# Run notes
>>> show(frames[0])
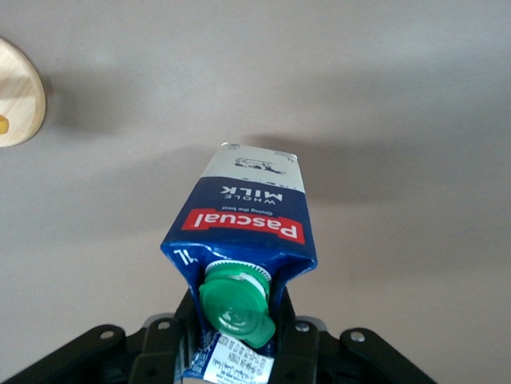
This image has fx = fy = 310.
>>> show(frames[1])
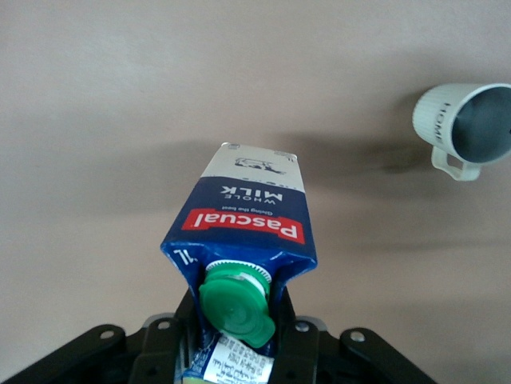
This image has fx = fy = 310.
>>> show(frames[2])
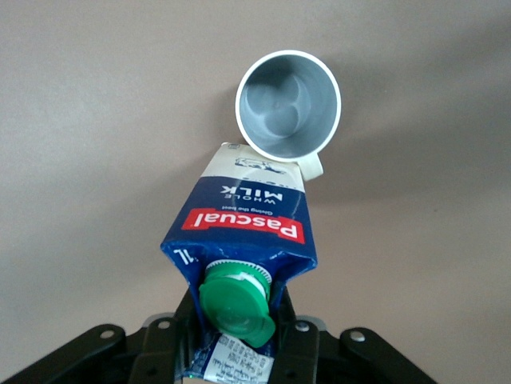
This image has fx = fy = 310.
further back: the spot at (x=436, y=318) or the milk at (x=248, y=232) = spot at (x=436, y=318)
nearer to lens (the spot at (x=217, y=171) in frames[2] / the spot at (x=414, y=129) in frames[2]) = spot at (x=217, y=171) in frames[2]
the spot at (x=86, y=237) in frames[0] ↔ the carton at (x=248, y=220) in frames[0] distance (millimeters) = 382
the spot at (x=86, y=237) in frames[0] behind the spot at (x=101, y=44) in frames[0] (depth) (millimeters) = 79
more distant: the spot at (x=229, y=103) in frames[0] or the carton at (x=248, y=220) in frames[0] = spot at (x=229, y=103) in frames[0]
